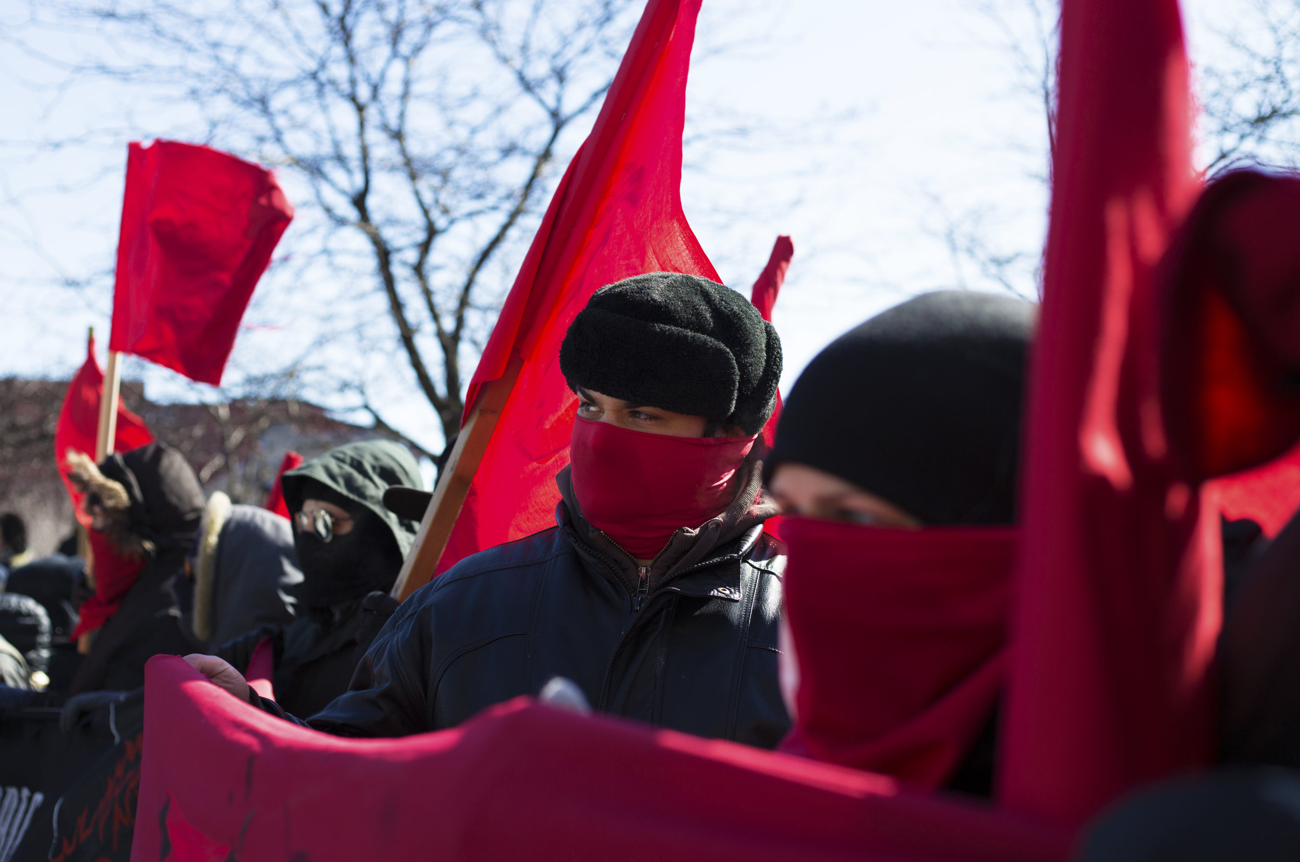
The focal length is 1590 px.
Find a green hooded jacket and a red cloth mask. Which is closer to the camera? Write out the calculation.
Green hooded jacket: pixel (334, 640), depth ≈ 221.7 cm
Red cloth mask: pixel (896, 642), depth ≈ 107.7 cm
Compare the depths: 107.7 < 221.7
Closer to the camera: red cloth mask
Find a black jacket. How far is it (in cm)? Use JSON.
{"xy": [586, 634], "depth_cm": 158.9}
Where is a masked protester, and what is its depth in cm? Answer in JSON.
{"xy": [618, 544], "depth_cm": 166.3}
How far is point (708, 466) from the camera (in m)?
1.685
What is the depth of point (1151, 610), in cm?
95.9
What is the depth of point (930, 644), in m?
1.070
